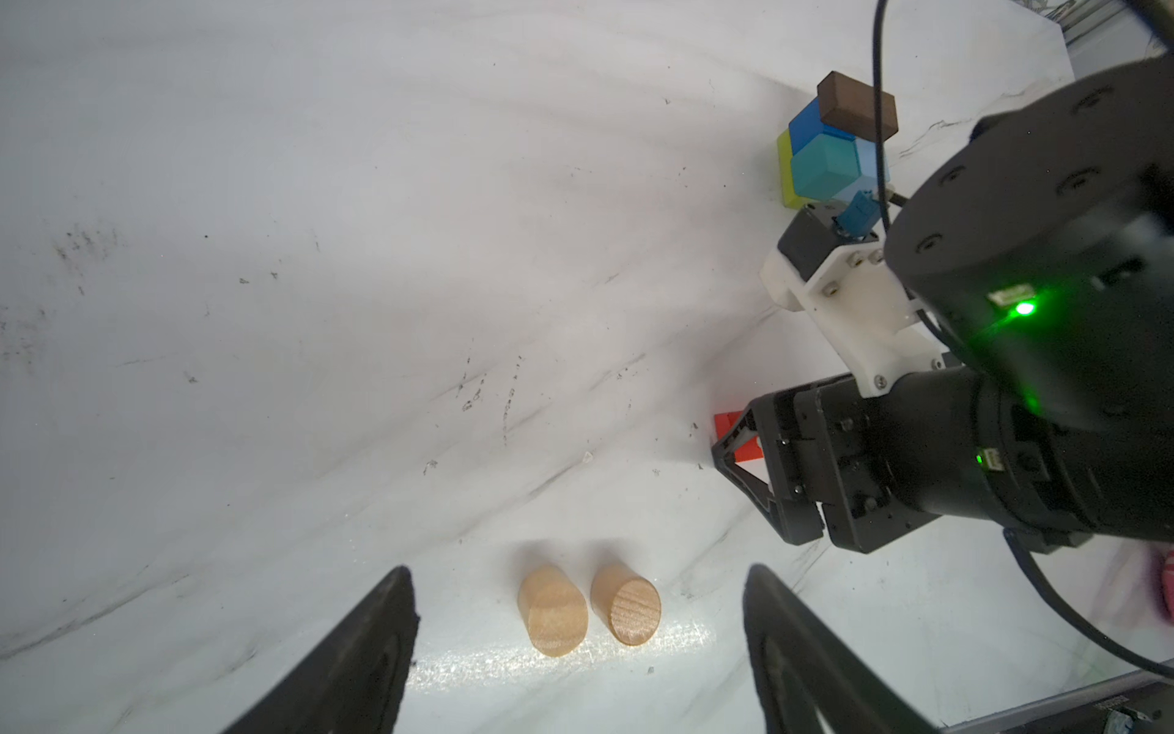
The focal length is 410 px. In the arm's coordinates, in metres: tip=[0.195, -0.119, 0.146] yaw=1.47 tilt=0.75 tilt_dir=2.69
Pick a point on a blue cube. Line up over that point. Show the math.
Blue cube: at (804, 126)
Spot straight below the gripper: (499, 517)
Offset right in the image: about 0.215 m
Offset up in the image: about 0.258 m
Image right, in the arm's axes = (cos(yaw), sin(yaw)) = (cos(1.47), sin(1.47)) = (0.101, 0.995)
Image up, in the arm's axes = (-sin(yaw), cos(yaw)) = (-0.995, 0.101)
Move = offset right * image right + offset up * image up = 0.215 * (0.101, 0.995) + 0.258 * (-0.995, 0.101) = (-0.235, 0.240) m
Target = tip + move = (0.195, -0.119) + (-0.235, 0.240) = (-0.040, 0.121) m
Distance to move = sqrt((-0.235)^2 + 0.240^2) = 0.336 m
Lined up to begin with (within 0.02 m)? 0.336 >= 0.02, so no
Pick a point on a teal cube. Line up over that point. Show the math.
Teal cube: at (825, 166)
Spot straight below the gripper: (499, 517)
Offset right in the image: about 0.215 m
Offset up in the image: about 0.217 m
Image right, in the arm's axes = (cos(yaw), sin(yaw)) = (cos(1.47), sin(1.47)) = (0.101, 0.995)
Image up, in the arm's axes = (-sin(yaw), cos(yaw)) = (-0.995, 0.101)
Move = offset right * image right + offset up * image up = 0.215 * (0.101, 0.995) + 0.217 * (-0.995, 0.101) = (-0.194, 0.236) m
Target = tip + move = (0.195, -0.119) + (-0.194, 0.236) = (0.001, 0.117) m
Distance to move = sqrt((-0.194)^2 + 0.236^2) = 0.306 m
Lined up to begin with (within 0.02 m)? 0.306 >= 0.02, so no
